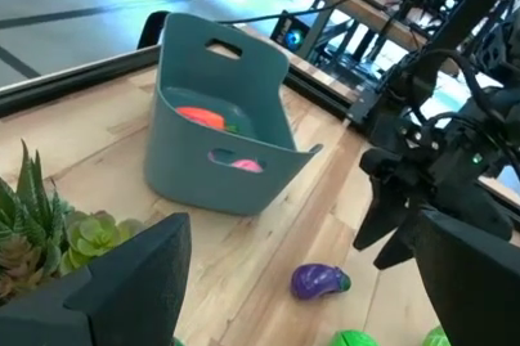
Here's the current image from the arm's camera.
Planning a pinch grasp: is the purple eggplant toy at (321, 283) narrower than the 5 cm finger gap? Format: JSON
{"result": true}
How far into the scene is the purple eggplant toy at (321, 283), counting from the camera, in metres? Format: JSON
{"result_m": 0.427}
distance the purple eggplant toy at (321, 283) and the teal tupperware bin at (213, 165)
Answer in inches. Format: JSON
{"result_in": 6.4}
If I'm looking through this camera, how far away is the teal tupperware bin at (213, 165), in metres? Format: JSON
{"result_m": 0.420}
